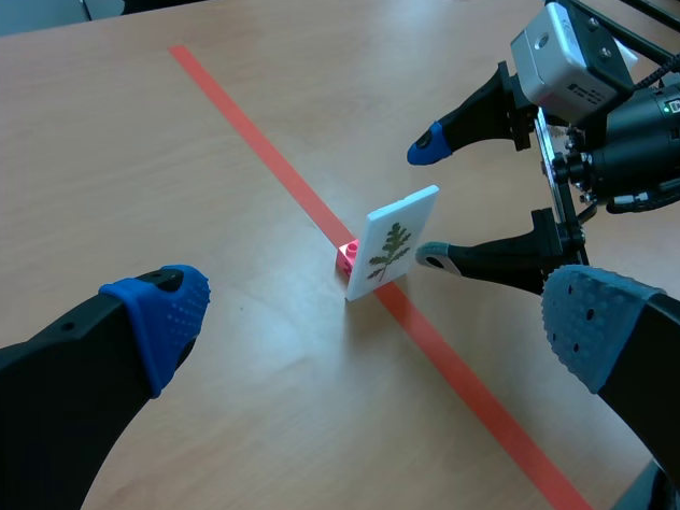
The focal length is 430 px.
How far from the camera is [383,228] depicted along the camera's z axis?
254mm

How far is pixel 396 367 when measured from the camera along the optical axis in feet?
0.927

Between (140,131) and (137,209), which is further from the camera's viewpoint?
(140,131)

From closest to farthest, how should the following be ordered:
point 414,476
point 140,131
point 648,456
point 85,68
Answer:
point 414,476
point 648,456
point 140,131
point 85,68

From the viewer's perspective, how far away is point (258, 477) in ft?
0.774

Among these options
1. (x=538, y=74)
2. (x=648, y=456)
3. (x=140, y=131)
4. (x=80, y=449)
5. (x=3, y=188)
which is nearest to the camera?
(x=80, y=449)

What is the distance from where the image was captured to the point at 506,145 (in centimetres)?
42.9

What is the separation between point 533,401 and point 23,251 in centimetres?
37.0

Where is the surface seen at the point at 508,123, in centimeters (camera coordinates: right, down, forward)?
(10.3, -8.1, 25.9)

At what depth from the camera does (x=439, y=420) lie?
0.265 metres

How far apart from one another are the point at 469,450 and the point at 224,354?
166mm

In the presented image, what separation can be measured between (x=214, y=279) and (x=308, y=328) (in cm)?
7.7

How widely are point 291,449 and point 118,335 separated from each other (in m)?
0.192

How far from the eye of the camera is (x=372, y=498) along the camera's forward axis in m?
0.236

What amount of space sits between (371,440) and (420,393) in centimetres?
4.5

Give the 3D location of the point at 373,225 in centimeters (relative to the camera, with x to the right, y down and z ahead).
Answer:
(2.0, -1.7, 24.6)

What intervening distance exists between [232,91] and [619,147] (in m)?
0.347

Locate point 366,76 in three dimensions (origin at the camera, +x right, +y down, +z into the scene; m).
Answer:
(0.029, -0.196, 0.469)

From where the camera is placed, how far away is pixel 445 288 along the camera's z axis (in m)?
0.322

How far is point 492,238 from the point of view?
357 mm

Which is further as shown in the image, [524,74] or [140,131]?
[140,131]

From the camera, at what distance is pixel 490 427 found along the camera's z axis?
266 millimetres

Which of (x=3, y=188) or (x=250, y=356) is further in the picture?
(x=3, y=188)
